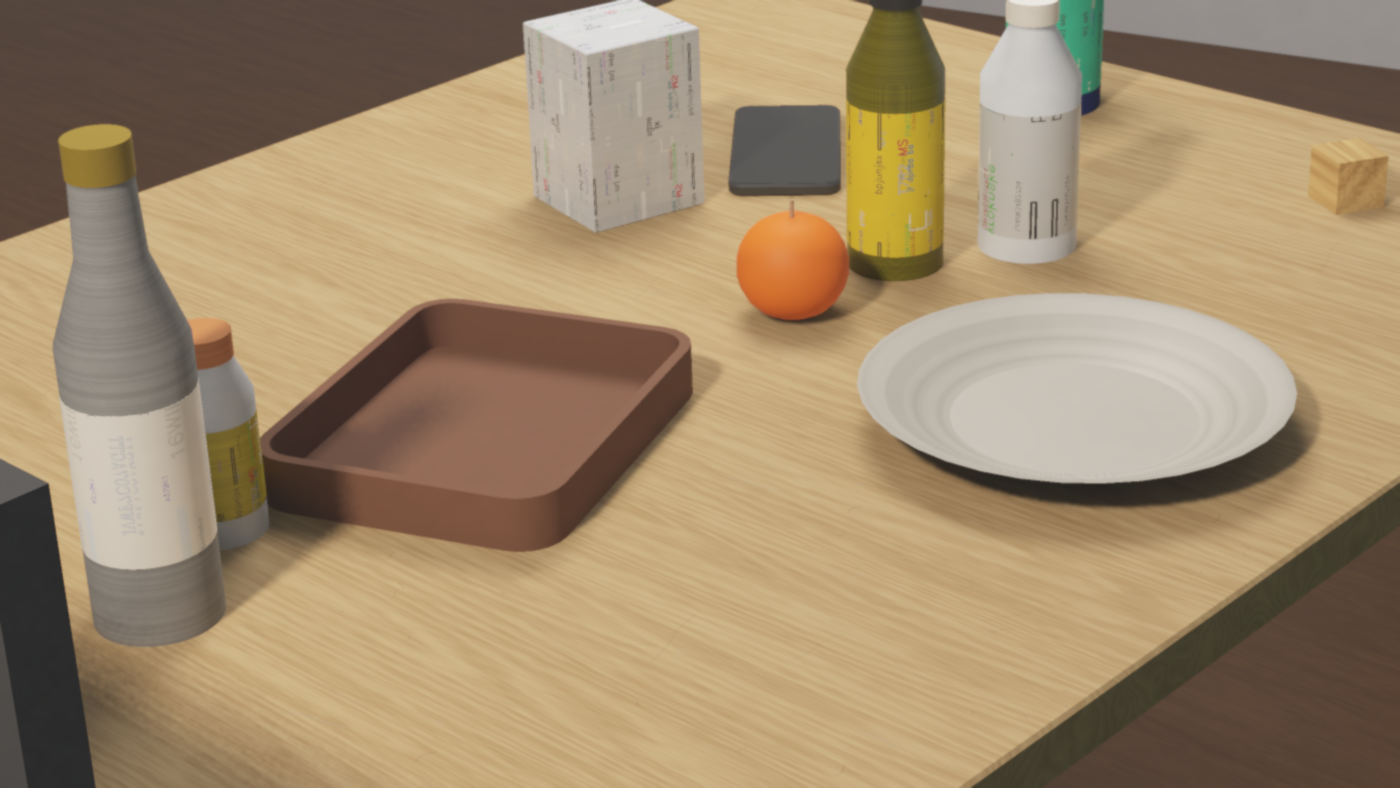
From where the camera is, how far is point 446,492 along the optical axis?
1268 mm

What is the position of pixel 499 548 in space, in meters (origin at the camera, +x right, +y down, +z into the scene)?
(-0.095, 0.073, 1.271)

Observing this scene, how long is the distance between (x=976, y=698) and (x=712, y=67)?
831 mm

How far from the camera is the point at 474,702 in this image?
3.779ft

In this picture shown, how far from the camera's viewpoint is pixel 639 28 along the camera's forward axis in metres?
1.608

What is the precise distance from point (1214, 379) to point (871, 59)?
268mm

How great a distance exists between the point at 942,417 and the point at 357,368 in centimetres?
30.3

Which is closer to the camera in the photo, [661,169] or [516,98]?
[661,169]

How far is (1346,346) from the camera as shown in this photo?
4.740 ft

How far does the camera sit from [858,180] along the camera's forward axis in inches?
60.03

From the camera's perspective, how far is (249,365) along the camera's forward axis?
1465mm

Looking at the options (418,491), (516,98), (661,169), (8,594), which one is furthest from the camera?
(516,98)

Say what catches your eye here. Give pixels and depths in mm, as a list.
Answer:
- plate [1077, 388]: 1399 mm
- bottle [1029, 139]: 1525 mm

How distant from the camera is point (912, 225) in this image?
1.527 meters

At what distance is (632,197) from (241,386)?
42.1 cm

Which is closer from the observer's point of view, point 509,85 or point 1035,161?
point 1035,161

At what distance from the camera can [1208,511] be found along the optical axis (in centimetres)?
128.4

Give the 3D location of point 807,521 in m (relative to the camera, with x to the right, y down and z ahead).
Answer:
(0.051, 0.061, 1.287)
